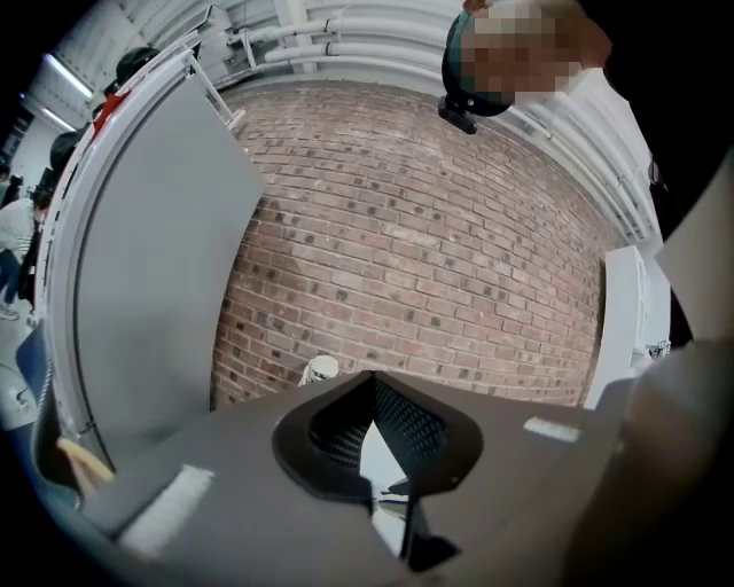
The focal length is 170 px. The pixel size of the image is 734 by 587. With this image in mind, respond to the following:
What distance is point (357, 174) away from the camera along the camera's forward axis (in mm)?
642

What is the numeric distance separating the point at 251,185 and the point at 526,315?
122.6 centimetres

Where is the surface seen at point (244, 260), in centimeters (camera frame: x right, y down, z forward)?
(-49.7, -11.3, 60.7)

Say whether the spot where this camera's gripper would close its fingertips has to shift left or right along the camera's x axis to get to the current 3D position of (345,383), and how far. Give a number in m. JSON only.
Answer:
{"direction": "left", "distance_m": 0.021}

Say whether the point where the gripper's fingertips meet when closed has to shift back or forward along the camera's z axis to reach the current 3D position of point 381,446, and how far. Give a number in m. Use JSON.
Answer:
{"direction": "forward", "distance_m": 0.289}

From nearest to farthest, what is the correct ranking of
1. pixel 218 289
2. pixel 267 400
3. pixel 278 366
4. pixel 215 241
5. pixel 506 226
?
1. pixel 267 400
2. pixel 215 241
3. pixel 218 289
4. pixel 278 366
5. pixel 506 226

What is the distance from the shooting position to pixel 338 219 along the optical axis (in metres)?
0.62

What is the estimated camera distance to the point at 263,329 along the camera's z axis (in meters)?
0.59

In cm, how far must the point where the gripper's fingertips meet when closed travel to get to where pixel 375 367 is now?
52.9

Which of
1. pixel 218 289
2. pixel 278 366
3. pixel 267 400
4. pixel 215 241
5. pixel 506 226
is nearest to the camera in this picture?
pixel 267 400

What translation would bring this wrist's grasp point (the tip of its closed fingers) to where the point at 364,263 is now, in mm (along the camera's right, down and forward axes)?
(-24, -146, 504)

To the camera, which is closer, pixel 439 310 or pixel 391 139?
pixel 439 310

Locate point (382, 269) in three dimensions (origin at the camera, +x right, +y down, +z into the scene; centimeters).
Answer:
(4.9, -6.8, 61.4)

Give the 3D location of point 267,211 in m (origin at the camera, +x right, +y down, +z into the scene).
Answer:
(-0.416, -0.320, 0.624)

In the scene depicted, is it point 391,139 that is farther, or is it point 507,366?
point 391,139

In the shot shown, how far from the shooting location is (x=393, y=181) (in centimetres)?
64.2

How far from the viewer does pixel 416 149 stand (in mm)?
661

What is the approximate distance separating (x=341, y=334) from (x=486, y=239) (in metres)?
0.70

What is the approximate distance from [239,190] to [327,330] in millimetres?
566

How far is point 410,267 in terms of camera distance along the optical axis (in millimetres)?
616

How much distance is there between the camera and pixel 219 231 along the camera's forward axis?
16.91 inches

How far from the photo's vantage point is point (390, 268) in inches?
24.20

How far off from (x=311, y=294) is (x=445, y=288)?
0.49 metres

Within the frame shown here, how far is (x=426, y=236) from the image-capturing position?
0.63m

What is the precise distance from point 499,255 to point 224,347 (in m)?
1.22

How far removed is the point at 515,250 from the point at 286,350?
3.423 feet

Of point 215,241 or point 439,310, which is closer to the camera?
point 215,241
